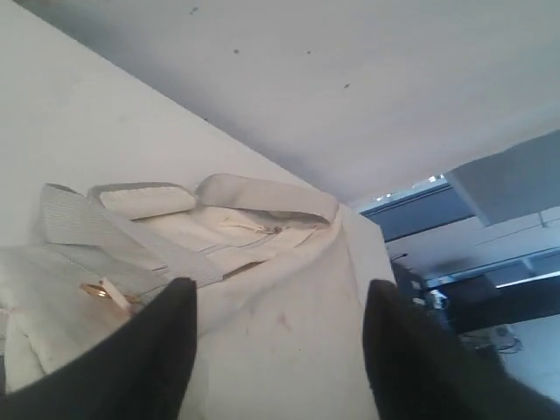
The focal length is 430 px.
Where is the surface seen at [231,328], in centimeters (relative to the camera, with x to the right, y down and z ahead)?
(-3.3, 9.6, 30.1)

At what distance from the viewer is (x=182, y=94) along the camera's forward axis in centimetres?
58.3

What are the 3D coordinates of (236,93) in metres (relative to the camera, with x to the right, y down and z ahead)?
(-0.059, -0.135, 0.596)

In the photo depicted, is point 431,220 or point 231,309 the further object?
point 431,220

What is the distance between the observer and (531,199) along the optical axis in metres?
1.929

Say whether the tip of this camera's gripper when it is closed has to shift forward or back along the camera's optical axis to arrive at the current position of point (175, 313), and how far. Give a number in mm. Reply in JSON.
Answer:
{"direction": "back", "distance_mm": 27}

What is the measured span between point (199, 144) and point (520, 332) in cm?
396.5

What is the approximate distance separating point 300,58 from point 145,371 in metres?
0.519

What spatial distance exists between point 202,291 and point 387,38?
1.346 ft

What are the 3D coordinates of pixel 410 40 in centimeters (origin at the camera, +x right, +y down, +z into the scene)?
(16.7, -19.0, 55.0)

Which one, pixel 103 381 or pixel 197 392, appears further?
pixel 197 392

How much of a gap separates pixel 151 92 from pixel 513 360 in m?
4.058

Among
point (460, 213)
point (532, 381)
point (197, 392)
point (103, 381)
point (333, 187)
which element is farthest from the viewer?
point (532, 381)

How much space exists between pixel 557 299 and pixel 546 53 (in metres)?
3.571

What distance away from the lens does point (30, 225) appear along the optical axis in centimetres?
35.1

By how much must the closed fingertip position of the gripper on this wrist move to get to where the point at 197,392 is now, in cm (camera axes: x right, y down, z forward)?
(-4.9, 8.6, 13.3)

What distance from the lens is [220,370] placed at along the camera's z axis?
276 millimetres

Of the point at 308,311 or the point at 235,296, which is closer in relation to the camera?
the point at 235,296

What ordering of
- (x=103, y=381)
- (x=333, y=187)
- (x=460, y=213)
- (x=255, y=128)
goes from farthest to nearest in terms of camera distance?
(x=460, y=213)
(x=333, y=187)
(x=255, y=128)
(x=103, y=381)

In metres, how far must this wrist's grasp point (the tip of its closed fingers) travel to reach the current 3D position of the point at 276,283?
0.248

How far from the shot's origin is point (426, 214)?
246.5cm

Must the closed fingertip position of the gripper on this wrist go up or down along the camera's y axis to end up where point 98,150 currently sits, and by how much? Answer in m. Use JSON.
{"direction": "up", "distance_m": 0.072}

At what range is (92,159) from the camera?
0.433m

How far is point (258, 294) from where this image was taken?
0.337m

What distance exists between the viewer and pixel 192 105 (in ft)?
1.992

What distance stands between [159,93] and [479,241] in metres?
2.613

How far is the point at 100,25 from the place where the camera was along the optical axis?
459 millimetres
